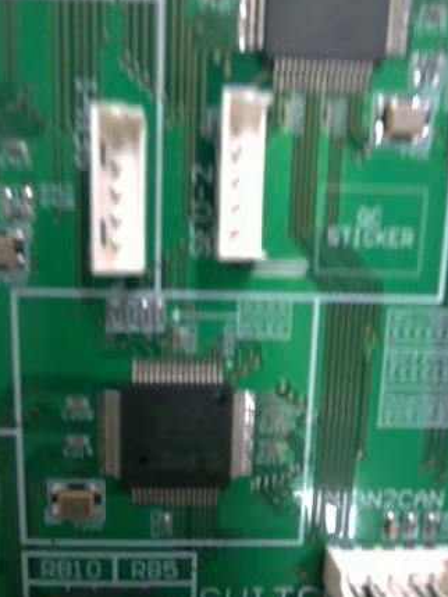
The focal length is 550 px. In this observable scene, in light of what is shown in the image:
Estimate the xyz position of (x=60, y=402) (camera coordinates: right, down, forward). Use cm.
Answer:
(-1.4, 0.9, 4.6)

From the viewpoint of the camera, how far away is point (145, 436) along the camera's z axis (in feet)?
0.15

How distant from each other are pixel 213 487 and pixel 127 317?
0.02 m

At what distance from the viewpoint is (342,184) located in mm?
47

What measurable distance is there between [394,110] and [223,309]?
0.83 inches

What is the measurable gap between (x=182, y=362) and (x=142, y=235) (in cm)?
1.1

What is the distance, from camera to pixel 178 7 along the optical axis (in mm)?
44

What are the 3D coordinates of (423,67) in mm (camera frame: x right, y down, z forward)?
(16, -18, 46)

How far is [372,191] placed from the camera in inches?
1.85

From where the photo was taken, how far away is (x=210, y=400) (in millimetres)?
47

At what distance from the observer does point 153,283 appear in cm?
4.6

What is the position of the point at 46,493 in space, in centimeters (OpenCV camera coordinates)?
(-1.6, 1.8, 4.7)

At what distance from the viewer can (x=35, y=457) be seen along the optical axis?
0.05m

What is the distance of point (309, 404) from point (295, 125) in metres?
0.02

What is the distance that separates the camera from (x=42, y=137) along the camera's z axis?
4.4 centimetres

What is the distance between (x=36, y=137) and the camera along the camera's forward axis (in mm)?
44

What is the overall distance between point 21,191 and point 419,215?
0.03 m

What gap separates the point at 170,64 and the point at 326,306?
0.92 inches
